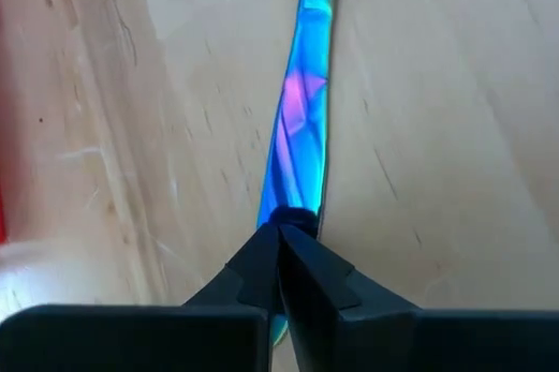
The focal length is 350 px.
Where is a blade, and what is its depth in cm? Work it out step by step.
Location: (296, 162)
Edge pixels: (279, 103), (326, 111)
Apparent size = sqrt((326 - 279)**2 + (111 - 103)**2) = 48 px
Physical size ~ 1.4 cm
Depth = focal length * physical size / apparent size = 350 * 1.4 / 48 = 10.2 cm
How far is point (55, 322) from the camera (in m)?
0.036
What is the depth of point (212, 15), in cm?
11.9
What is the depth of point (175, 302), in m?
0.125
